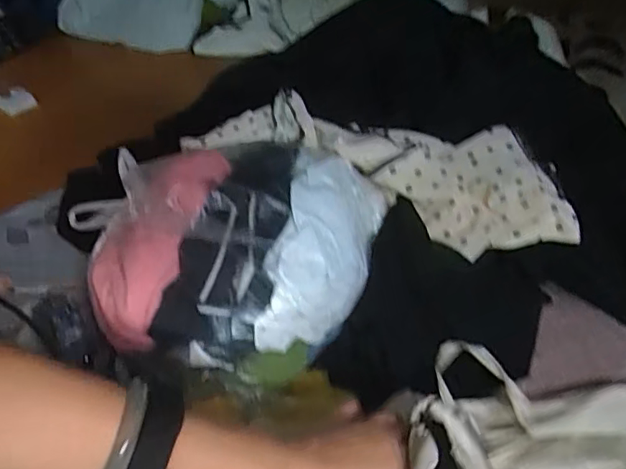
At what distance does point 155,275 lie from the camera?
1.777 ft

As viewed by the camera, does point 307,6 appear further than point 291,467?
Yes

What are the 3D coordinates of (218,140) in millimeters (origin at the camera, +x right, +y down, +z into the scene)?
(-110, -110, 674)

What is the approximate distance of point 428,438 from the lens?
395 mm

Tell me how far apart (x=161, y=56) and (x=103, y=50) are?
0.513 feet

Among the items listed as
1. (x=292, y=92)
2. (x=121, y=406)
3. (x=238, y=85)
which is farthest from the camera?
(x=238, y=85)

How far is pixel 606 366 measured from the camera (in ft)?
1.680

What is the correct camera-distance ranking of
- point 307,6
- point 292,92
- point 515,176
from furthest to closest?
point 307,6, point 292,92, point 515,176

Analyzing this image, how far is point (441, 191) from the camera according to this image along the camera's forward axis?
0.591 m

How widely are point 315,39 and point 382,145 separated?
32.8 cm

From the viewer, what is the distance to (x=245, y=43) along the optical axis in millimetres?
1356

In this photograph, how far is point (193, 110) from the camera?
3.091 feet

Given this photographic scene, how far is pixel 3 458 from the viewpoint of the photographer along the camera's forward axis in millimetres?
310

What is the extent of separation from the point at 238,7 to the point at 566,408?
3.795 feet

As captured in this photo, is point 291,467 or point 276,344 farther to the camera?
point 276,344

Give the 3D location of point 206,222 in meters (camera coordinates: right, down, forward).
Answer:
(-0.098, -0.011, 0.528)

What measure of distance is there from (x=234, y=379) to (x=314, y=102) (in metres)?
0.332

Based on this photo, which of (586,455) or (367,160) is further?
(367,160)

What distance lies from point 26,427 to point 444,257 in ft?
1.443

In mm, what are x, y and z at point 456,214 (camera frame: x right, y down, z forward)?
(145, -20, 579)

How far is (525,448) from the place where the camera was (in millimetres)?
476

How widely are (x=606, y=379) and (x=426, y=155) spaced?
0.895 ft

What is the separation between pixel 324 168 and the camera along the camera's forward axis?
0.592 meters
